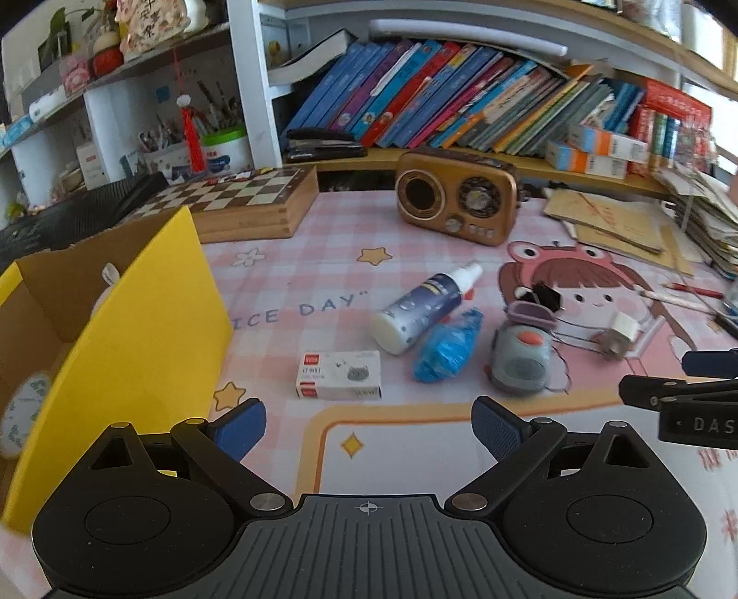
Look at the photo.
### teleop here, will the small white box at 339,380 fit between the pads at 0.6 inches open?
No.

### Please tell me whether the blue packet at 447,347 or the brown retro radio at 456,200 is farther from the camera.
The brown retro radio.

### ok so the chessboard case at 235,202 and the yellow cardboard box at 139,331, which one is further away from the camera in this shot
The chessboard case.

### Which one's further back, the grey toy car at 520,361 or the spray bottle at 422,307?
The spray bottle.

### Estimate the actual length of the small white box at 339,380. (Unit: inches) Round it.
2 inches.

